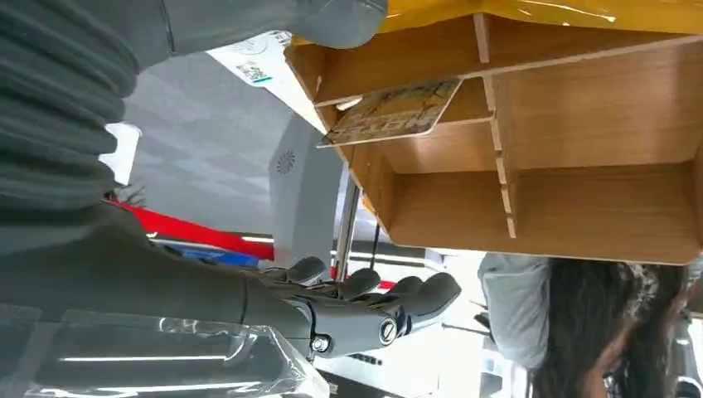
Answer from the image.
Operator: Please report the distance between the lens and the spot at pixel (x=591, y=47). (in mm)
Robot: 137mm.
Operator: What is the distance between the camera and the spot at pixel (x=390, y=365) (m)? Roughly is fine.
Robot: 4.51m.
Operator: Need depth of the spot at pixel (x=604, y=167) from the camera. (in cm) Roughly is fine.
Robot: 23cm.
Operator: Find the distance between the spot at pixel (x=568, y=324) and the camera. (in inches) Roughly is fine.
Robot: 26in.
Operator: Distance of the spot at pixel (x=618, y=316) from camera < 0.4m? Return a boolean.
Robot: False
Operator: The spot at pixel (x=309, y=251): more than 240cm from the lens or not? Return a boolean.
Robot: False
